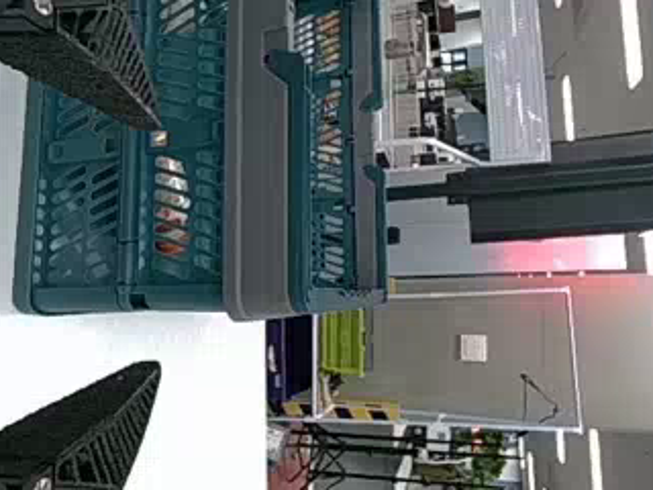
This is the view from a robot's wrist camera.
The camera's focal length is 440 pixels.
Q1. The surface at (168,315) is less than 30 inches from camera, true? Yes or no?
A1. yes

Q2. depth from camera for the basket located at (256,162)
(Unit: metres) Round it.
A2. Somewhere near 0.30 metres.

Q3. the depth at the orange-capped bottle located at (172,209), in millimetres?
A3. Somewhere near 332 millimetres.

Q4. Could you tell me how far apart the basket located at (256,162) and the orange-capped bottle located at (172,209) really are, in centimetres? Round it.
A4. ~8 centimetres

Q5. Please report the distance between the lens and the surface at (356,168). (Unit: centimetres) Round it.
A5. The surface at (356,168) sits about 59 centimetres away.

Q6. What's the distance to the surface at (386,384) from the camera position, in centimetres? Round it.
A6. 224 centimetres or so.

